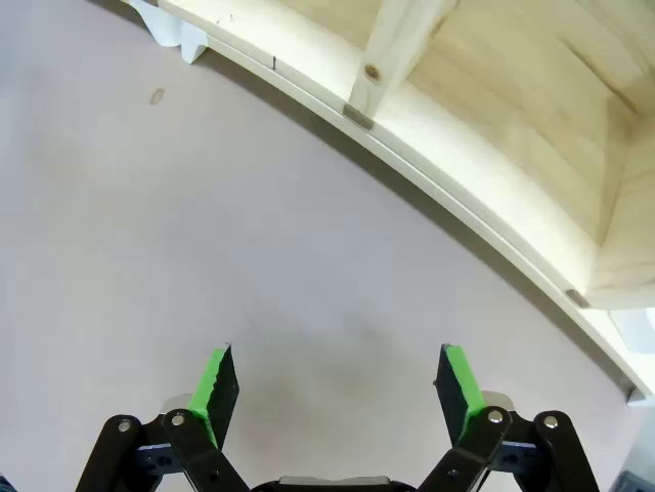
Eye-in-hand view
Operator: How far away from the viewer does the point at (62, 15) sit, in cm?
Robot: around 26.1 centimeters
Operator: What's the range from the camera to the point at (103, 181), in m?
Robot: around 0.246 meters
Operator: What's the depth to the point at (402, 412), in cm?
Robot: around 24.8 centimeters
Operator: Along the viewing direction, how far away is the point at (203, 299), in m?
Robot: around 0.243 meters
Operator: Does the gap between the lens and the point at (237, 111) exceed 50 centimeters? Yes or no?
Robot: no
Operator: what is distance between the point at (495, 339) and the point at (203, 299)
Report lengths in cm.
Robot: around 22.0 centimeters
